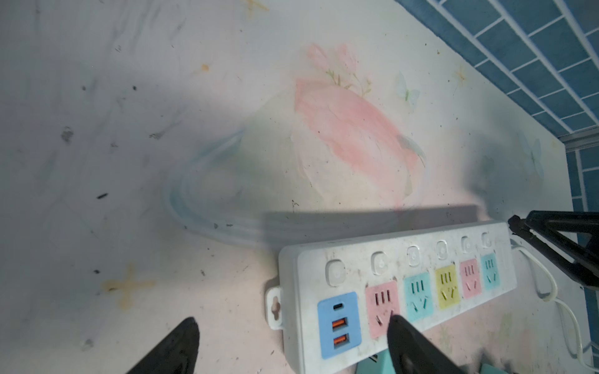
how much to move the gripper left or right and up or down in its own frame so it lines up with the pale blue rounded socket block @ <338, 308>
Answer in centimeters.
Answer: 3.4 centimeters right, then 3.8 centimeters down
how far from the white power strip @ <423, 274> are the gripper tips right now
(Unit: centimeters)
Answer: 15.3 centimeters
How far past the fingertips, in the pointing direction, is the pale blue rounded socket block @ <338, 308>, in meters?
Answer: 0.038 meters
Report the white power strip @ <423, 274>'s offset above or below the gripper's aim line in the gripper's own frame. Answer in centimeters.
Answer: 5.0 centimeters down
